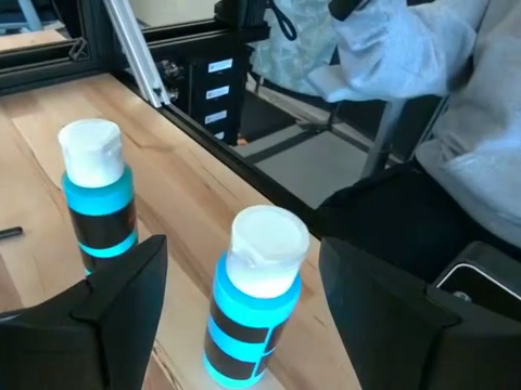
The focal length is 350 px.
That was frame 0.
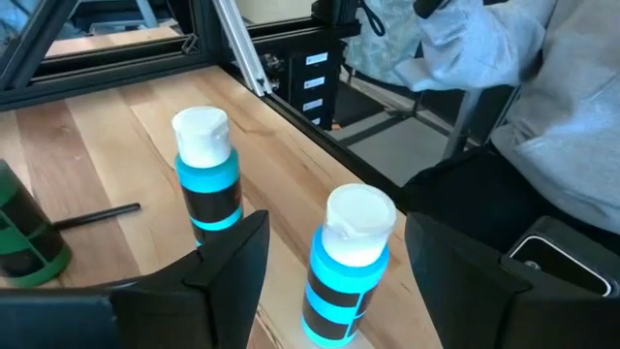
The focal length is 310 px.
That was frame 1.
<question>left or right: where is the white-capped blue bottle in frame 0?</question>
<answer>left</answer>
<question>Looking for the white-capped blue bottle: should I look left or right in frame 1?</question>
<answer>left</answer>
